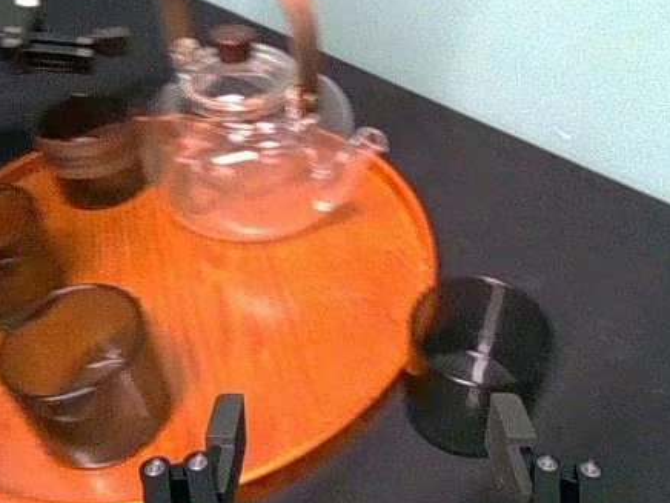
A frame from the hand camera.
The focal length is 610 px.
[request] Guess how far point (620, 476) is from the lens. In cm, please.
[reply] 27.8 cm.
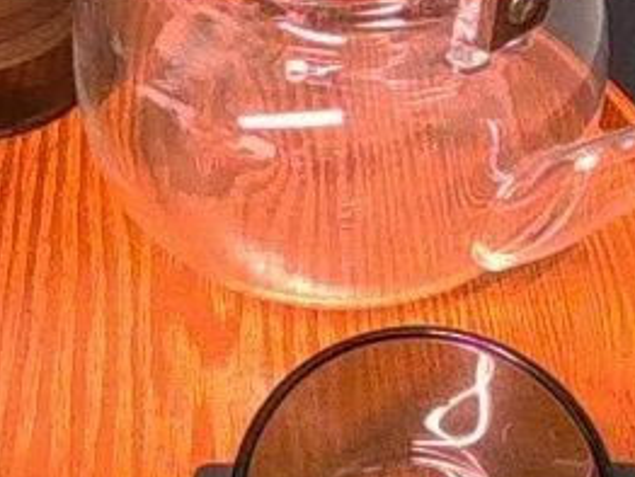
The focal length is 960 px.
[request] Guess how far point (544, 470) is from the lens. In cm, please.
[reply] 18.6 cm.
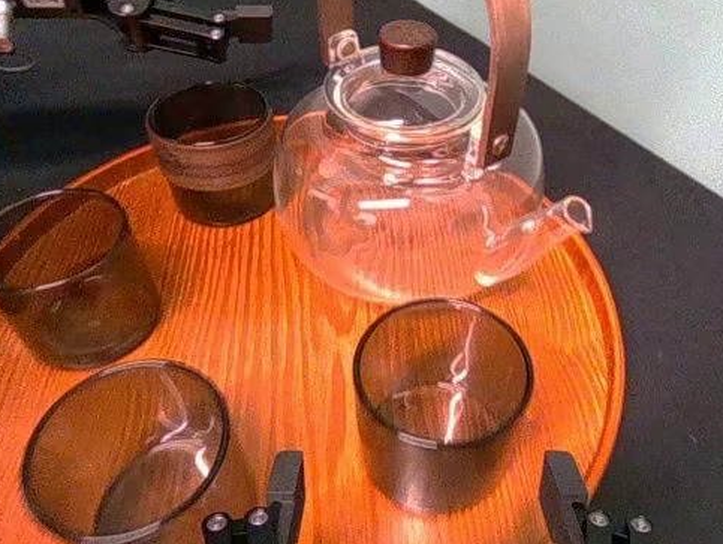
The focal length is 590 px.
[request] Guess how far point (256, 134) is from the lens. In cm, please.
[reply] 32.9 cm.
